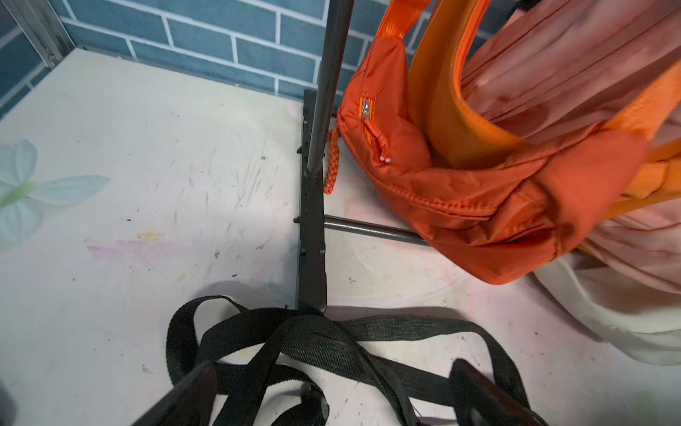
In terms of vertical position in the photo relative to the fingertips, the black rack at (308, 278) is further up.
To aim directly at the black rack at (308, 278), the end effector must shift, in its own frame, down.
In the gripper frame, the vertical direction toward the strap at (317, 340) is down.
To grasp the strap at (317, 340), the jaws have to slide left.
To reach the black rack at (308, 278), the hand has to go left.
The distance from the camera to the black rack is 0.22 m.
